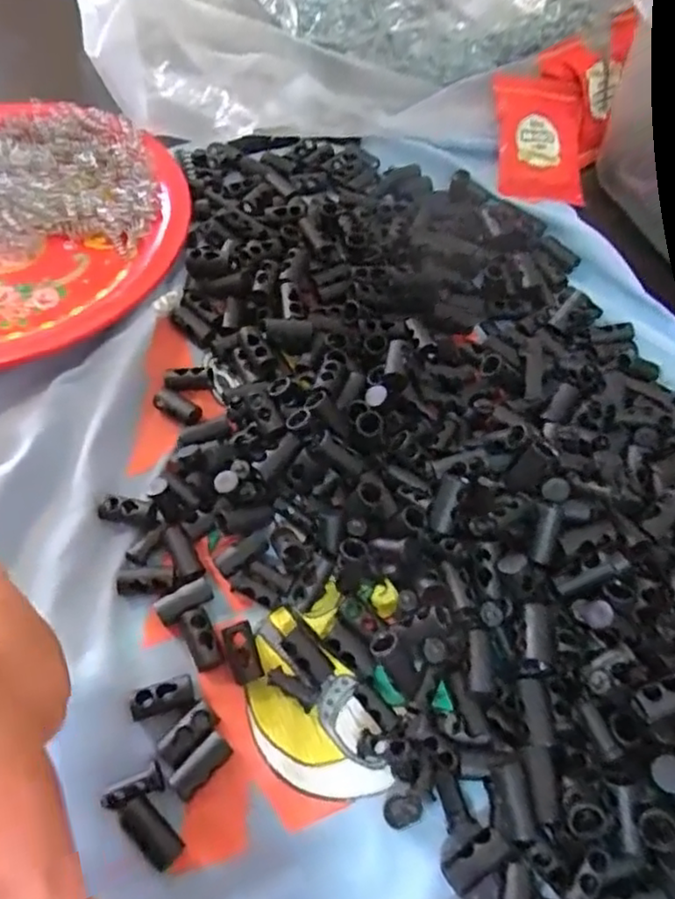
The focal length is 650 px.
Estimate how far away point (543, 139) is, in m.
0.314
